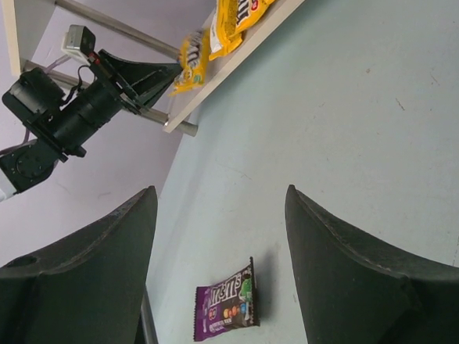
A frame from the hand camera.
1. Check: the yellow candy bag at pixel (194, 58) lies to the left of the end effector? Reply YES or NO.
YES
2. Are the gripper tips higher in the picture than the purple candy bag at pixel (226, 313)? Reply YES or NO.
YES
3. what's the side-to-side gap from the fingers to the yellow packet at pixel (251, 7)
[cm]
right 3.3 cm
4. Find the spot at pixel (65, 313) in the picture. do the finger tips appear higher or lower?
higher
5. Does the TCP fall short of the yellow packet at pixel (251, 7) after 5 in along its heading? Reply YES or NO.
YES
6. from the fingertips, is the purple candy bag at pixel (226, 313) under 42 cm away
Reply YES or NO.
YES
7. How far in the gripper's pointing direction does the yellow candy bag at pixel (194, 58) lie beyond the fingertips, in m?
0.353 m
